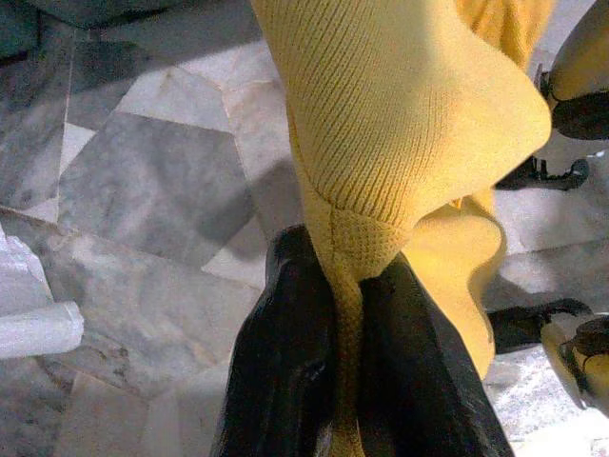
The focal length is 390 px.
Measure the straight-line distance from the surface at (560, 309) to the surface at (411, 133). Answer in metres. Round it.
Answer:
0.66 meters
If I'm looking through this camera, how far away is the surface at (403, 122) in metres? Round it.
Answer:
0.07 meters
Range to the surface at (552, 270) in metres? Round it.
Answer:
0.64 meters
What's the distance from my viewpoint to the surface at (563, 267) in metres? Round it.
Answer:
0.63 meters
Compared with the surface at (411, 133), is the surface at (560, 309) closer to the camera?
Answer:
no
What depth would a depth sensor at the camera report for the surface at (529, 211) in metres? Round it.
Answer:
0.66 meters
